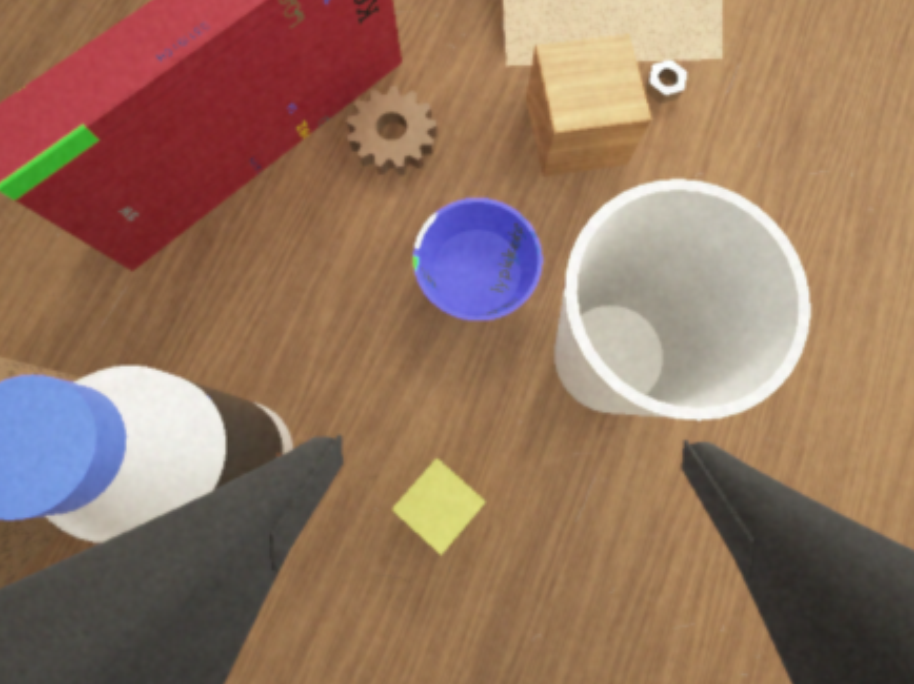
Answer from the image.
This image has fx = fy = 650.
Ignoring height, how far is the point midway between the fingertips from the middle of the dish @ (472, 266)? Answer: Approx. 3.2 in
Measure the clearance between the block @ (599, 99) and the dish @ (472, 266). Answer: Approx. 1.2 in
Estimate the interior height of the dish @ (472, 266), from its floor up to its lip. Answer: Approx. 0.7 in
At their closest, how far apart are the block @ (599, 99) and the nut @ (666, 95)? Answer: Approx. 0.7 in
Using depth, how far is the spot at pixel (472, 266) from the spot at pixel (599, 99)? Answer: Approx. 3.4 in
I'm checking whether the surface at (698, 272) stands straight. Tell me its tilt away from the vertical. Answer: Approx. 6°
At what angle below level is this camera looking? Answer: Approx. 79°
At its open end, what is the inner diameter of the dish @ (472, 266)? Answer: Approx. 1.9 in
